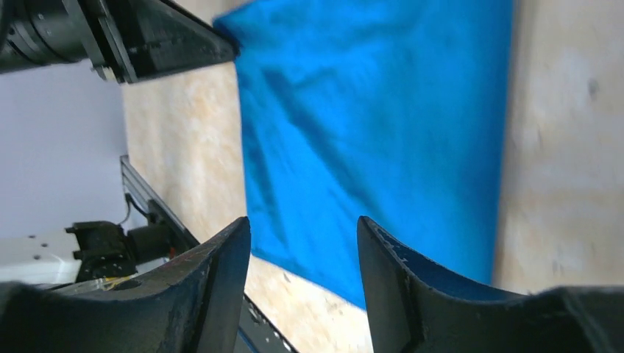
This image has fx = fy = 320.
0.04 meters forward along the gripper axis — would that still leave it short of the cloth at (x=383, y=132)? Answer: Yes
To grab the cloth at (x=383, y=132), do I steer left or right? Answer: Going by the photo, right.
